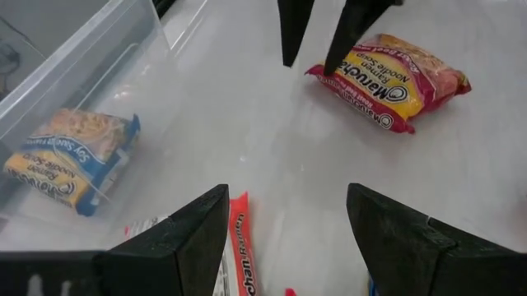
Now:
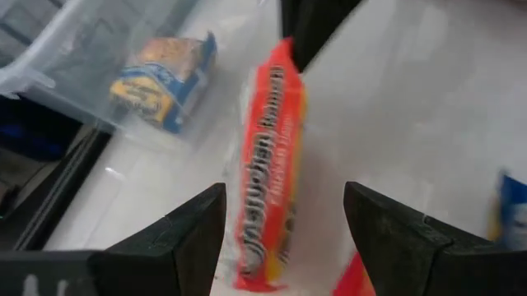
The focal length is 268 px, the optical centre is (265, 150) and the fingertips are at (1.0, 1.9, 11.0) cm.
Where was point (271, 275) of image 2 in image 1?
out of view
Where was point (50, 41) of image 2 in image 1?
out of view
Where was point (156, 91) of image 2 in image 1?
[68, 170]
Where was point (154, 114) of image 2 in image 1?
[65, 196]
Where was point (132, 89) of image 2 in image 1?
[37, 164]
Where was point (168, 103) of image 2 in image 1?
[84, 184]
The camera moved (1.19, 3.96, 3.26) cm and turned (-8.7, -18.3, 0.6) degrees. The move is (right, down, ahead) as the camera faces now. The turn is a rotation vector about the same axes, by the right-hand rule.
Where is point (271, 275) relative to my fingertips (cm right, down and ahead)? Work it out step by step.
Match in image 1: out of view, so can't triangulate
Depth by eye ≈ 11.8 cm
Right of the camera = (x − centre x) × depth ÷ focal length = (271 − 265) × 11.8 ÷ 268 = 0.3 cm
Down from the camera = (y − centre y) × depth ÷ focal length = (275 − 150) × 11.8 ÷ 268 = 5.5 cm
From the fingertips = (right, down, depth) − fingertips = (0.3, 5.5, 11.8) − (1.0, 1.9, 11.0) = (-0.7, 3.6, 0.8) cm
Between the fingers? no
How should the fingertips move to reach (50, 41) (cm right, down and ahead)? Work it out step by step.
Match in image 1: out of view, so can't triangulate
Depth by eye ≈ 14.2 cm
Right of the camera ≈ -11.6 cm
Down from the camera ≈ -5.9 cm
From the fingertips = (right, down, depth) − fingertips = (-11.6, -5.9, 14.2) − (1.0, 1.9, 11.0) = (-12.6, -7.8, 3.2) cm
Between the fingers? no
